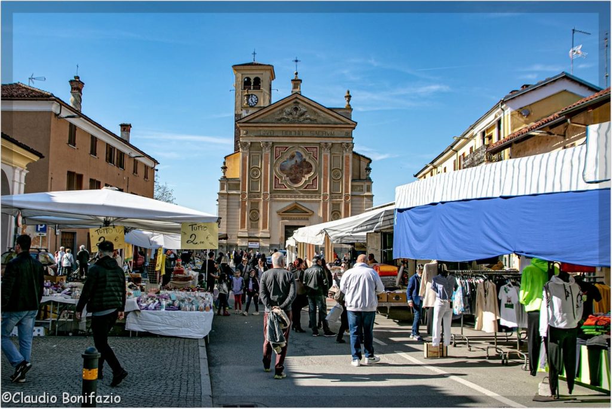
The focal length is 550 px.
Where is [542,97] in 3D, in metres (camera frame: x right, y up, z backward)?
(11.76, 5.29, -27.19)

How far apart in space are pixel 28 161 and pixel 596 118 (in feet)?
65.7

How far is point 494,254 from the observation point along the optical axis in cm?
768

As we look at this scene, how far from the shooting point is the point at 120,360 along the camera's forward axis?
8.04 m

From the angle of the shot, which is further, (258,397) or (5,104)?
(5,104)

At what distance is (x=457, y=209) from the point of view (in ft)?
28.2

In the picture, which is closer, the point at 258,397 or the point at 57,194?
the point at 258,397

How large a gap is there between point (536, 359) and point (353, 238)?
1439 centimetres

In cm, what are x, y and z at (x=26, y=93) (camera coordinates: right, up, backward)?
(-1353, 537, -2653)

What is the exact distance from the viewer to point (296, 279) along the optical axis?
513 inches

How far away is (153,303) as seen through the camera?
1055 centimetres

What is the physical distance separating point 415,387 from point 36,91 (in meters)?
25.6

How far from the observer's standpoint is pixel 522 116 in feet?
89.7

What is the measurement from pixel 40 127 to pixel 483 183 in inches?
958

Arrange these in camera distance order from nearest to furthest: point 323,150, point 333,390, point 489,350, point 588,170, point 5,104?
point 588,170 < point 333,390 < point 489,350 < point 5,104 < point 323,150

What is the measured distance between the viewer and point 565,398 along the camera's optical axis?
22.4ft

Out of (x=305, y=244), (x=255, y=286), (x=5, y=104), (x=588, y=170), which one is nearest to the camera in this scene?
(x=588, y=170)

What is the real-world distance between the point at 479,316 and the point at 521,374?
1.36m

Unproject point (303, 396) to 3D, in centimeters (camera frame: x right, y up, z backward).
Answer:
(-3, -238, -678)

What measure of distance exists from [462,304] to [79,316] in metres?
6.18

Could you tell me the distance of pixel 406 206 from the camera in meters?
10.4

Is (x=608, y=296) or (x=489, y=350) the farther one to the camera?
(x=489, y=350)

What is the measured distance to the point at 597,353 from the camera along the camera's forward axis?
22.9ft
